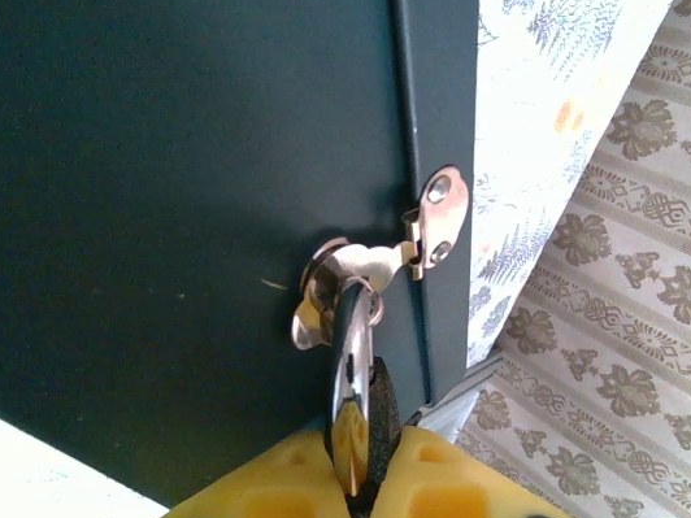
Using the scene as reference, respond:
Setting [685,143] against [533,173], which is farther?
[685,143]

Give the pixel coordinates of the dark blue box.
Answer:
(126, 159)

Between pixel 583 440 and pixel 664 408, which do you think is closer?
pixel 664 408

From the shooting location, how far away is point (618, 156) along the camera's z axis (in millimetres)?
592

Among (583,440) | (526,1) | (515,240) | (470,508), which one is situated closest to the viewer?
(470,508)

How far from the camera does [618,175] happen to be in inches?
23.38

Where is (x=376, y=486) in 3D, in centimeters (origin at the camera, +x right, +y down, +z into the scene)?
(0.4, 3.2, 7.0)

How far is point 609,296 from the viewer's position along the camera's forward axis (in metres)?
0.609

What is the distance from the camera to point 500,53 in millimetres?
324

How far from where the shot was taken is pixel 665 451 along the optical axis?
0.576 m

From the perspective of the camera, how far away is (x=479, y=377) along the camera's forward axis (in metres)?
0.681

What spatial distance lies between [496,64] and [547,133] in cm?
13.6

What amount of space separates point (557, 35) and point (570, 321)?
15.41 inches

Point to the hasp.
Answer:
[435, 223]

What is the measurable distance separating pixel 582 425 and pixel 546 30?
1.641 feet

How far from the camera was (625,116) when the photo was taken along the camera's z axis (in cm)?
58.4

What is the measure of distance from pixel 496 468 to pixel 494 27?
0.625 m

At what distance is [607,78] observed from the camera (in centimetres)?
47.5

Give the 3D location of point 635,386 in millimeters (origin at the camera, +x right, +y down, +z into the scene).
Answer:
(349, 153, 595)
